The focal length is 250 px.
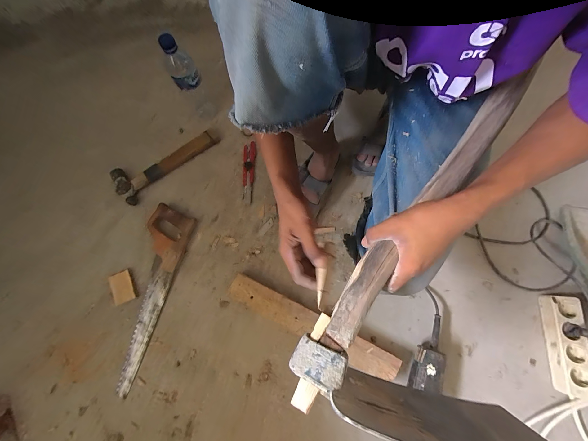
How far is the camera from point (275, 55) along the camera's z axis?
0.20 meters

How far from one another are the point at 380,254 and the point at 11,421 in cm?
84.5

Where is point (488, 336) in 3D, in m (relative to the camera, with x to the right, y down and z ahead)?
(0.455, 0.272, 0.579)

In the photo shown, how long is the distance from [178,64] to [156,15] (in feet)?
1.18

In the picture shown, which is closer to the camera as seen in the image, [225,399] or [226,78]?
[225,399]

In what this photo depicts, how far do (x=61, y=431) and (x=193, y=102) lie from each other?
2.867 feet

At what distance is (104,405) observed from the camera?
21.97 inches

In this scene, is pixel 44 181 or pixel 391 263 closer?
pixel 391 263

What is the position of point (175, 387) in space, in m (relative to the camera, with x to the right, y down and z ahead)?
(-0.270, 0.378, 0.563)

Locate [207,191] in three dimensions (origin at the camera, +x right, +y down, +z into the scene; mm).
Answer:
(-238, -80, 680)

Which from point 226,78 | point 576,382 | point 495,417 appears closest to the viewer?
point 495,417

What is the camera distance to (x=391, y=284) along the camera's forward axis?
0.31m

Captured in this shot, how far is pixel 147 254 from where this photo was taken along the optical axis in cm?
64.3

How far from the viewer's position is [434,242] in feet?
0.92

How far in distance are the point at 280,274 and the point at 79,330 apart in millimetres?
488

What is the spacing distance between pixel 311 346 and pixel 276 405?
37.7 cm

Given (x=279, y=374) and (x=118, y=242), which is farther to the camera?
(x=118, y=242)

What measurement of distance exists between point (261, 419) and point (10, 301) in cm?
66.0

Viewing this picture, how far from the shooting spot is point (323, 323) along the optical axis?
302 mm

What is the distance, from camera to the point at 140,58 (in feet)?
2.55

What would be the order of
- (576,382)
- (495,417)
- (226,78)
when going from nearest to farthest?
(495,417) < (576,382) < (226,78)

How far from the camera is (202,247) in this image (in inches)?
24.96

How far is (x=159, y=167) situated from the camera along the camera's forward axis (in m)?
0.67
